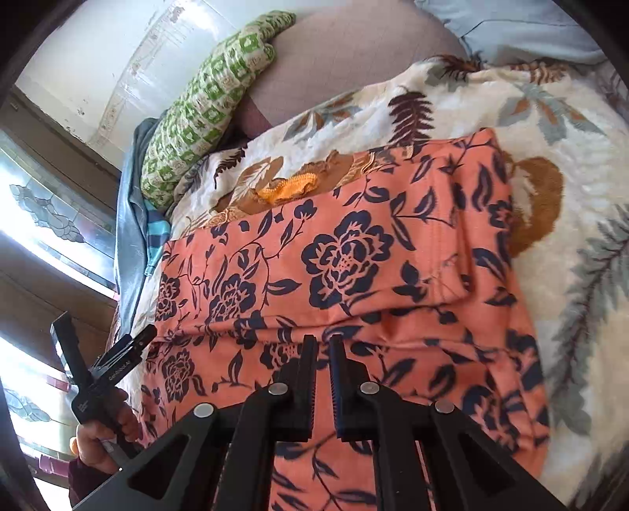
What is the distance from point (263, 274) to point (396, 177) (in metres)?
0.147

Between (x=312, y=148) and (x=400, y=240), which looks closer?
(x=400, y=240)

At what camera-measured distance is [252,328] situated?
0.198m

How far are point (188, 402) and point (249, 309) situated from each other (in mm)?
129

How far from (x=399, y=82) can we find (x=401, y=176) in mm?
198

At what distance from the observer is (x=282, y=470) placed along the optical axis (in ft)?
0.407

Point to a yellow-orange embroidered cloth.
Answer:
(291, 189)

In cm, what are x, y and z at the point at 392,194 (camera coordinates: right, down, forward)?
(5.8, -6.5, 17.8)

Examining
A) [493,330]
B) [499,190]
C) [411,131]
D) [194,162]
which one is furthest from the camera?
[194,162]

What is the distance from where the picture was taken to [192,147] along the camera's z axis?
0.435 m

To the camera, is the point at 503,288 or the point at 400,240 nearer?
the point at 503,288

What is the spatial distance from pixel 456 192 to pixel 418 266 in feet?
0.212

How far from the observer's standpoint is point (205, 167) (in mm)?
478

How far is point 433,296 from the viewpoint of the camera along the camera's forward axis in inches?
5.38

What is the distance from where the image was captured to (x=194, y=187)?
515 millimetres

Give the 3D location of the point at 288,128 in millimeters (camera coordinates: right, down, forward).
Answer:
(-56, -275, 383)

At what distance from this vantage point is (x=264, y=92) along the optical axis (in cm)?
39.4

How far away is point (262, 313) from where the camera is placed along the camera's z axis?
0.658 ft
